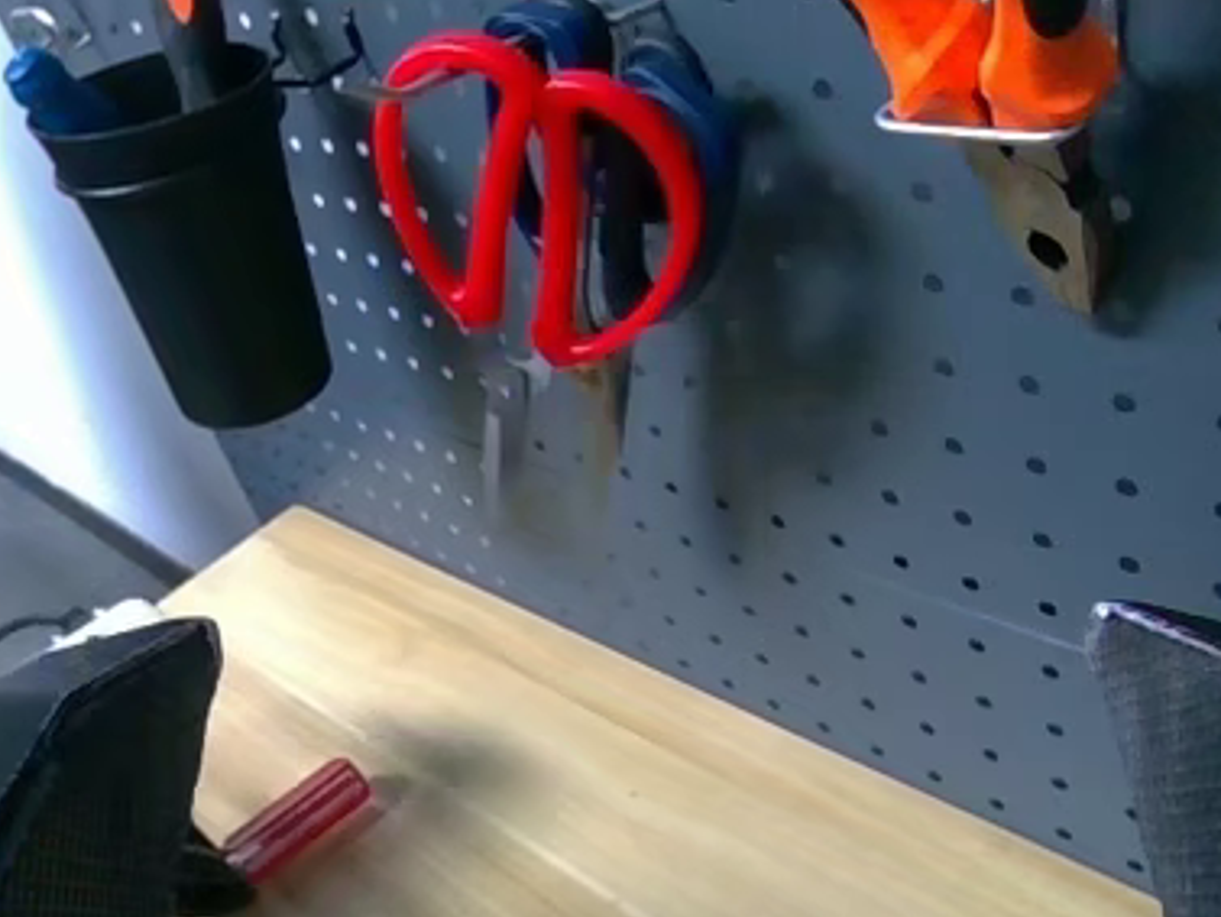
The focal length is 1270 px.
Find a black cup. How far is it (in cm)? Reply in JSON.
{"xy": [186, 192], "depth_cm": 40.2}
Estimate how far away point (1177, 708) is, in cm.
9.2
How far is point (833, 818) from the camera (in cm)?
47.1
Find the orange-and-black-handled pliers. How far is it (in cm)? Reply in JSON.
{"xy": [1005, 76], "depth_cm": 22.0}
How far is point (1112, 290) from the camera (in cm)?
27.8
